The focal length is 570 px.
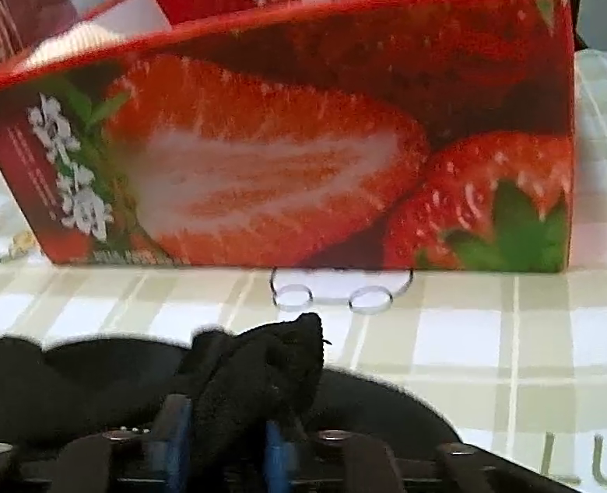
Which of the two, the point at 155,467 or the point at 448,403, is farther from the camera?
the point at 448,403

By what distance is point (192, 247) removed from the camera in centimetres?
30.2

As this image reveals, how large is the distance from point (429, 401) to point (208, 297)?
0.130 m

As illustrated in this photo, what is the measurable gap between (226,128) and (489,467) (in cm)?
19.6

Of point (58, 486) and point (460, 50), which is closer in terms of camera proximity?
point (58, 486)

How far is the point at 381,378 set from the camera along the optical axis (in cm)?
22.6

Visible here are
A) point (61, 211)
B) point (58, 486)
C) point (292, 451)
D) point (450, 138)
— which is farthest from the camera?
point (61, 211)

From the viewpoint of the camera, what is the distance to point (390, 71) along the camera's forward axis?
0.693 feet

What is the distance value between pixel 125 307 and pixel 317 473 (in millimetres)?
233

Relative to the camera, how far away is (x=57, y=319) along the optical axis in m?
0.303

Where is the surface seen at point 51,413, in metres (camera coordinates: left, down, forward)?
(0.081, 0.054, 0.171)

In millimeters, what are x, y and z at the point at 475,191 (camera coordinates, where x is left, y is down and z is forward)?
(-71, -23, 233)

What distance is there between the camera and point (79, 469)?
76mm

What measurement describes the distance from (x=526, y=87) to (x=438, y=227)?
0.076m

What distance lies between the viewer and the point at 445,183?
0.235 metres

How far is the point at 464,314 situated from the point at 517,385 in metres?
0.045

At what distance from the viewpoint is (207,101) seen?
242 millimetres

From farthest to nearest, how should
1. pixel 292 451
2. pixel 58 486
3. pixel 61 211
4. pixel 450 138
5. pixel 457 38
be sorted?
pixel 61 211 > pixel 450 138 > pixel 457 38 > pixel 292 451 > pixel 58 486

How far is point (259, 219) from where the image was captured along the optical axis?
0.907 feet

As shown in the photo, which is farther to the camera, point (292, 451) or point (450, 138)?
point (450, 138)

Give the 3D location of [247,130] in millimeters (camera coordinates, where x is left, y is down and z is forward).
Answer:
(23, -50, 246)

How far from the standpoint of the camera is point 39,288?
33.4cm

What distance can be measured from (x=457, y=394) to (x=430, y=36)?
131 millimetres
